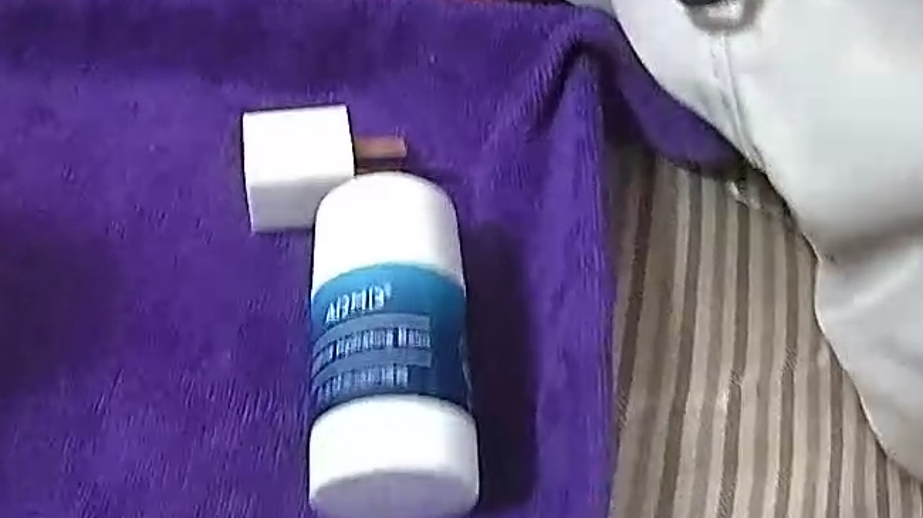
### Relative to the photo, should the white bottle be pushed down or up so it arrives at the white charger cube at (x=297, y=166)? Return JSON.
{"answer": "up"}

### Which direction must the white charger cube at (x=297, y=166) be moved, horizontally, to be centred in the photograph? Return JSON.
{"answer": "right"}

### The purple towel at (x=46, y=294): which way does the white charger cube at (x=297, y=166) have to move to get there, right or left? Return JSON.
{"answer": "left"}

### Can you confirm whether the white charger cube at (x=297, y=166) is wider than 0.06 meters? Return JSON.
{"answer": false}

### To land on the white charger cube at (x=297, y=166), should the purple towel at (x=46, y=294) move up or down on screen? Return JSON.
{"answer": "up"}

